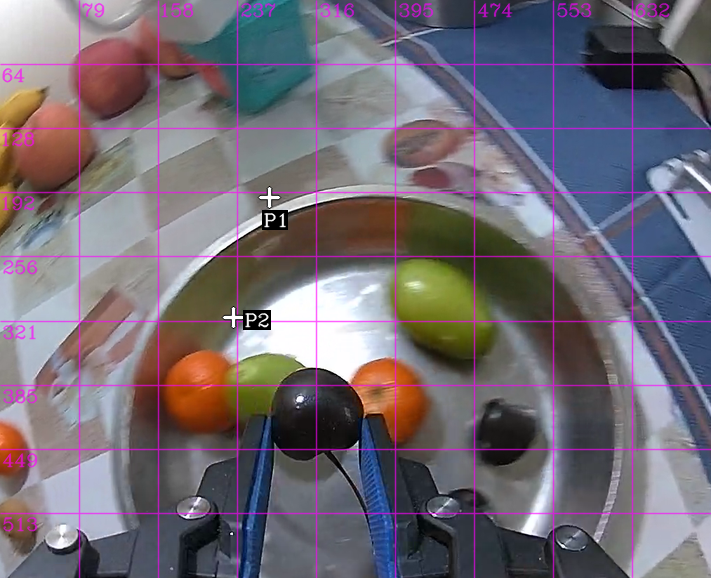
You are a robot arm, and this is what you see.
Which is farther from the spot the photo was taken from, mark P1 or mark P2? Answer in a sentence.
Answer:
Seen from the camera, of mark P1 and mark P2 the further one is mark P1.
